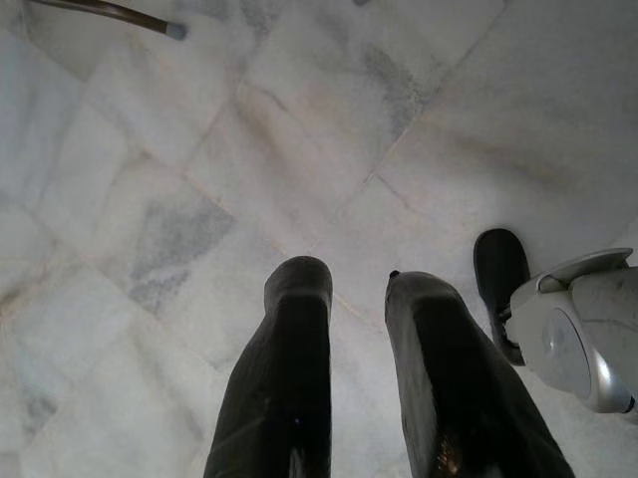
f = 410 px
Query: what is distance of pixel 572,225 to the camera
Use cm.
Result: Around 58.2 centimetres.
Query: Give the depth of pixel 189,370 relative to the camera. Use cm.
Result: Around 73.8 centimetres.
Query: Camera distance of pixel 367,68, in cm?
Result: Around 64.2 centimetres.
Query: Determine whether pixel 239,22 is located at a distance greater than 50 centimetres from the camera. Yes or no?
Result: Yes.
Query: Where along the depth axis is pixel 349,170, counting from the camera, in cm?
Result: Around 65.5 centimetres.
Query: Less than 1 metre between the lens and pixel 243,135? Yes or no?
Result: Yes.
